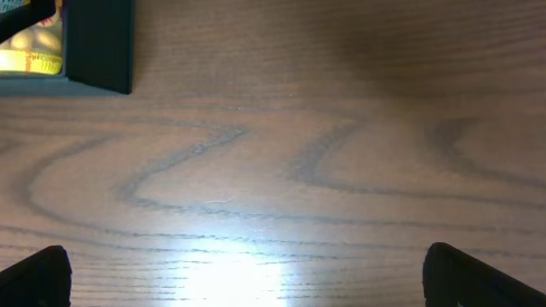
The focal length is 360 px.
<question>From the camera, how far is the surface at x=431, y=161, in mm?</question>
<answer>264 mm</answer>
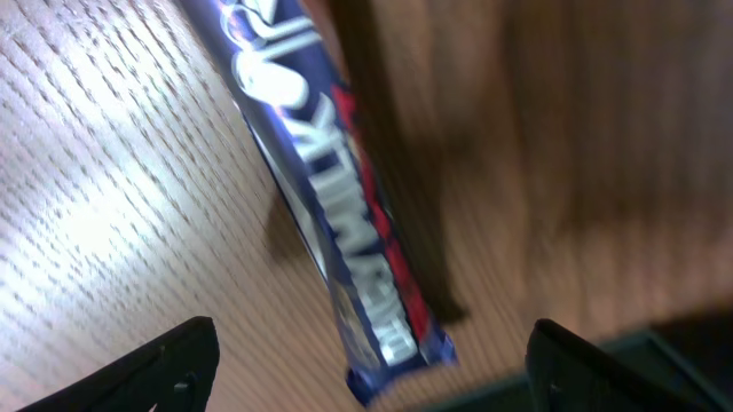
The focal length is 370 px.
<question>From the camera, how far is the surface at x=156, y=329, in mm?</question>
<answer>124 mm</answer>
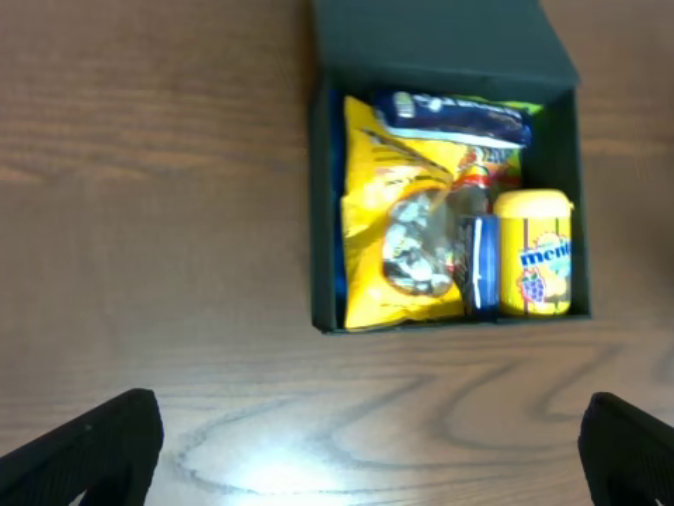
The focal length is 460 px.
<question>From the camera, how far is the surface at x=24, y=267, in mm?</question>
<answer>337 mm</answer>
